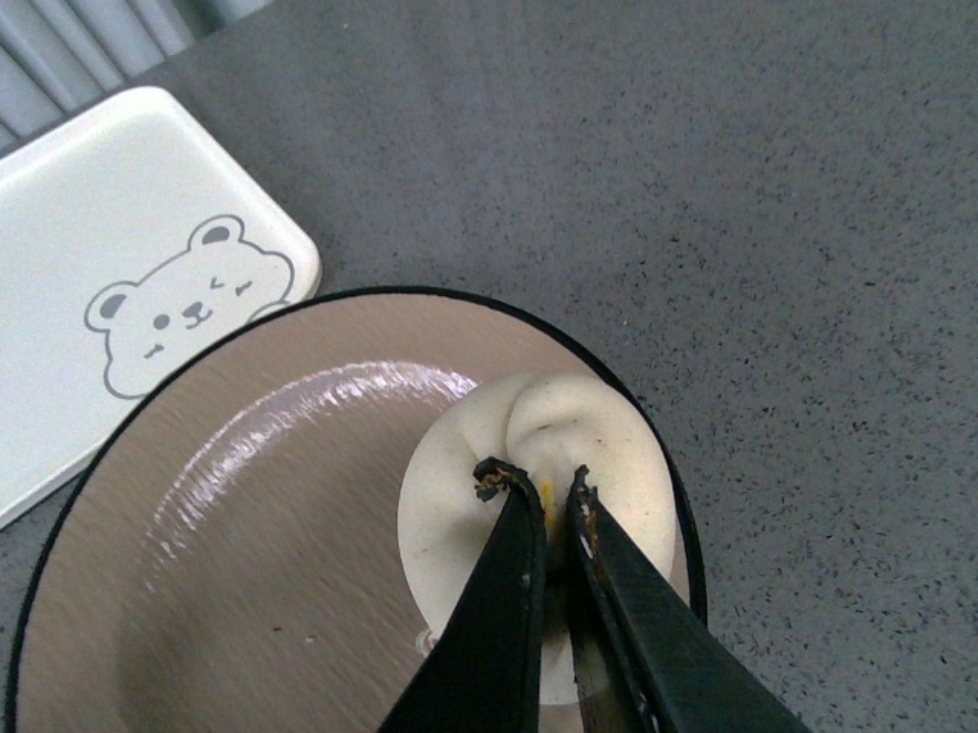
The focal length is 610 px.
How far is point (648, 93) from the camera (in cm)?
36.1
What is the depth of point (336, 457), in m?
0.24
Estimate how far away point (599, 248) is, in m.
0.31
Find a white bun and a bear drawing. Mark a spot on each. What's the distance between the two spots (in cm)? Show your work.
White bun: pixel (610, 445), depth: about 10.3 cm
Bear drawing: pixel (182, 298), depth: about 33.9 cm
Gap across the image: about 19.9 cm
Depth gap = 33.9 - 10.3 = 23.6 cm
Total distance = sqrt(gap across the image^2 + depth gap^2) = sqrt(19.9^2 + 23.6^2) = 30.9 cm
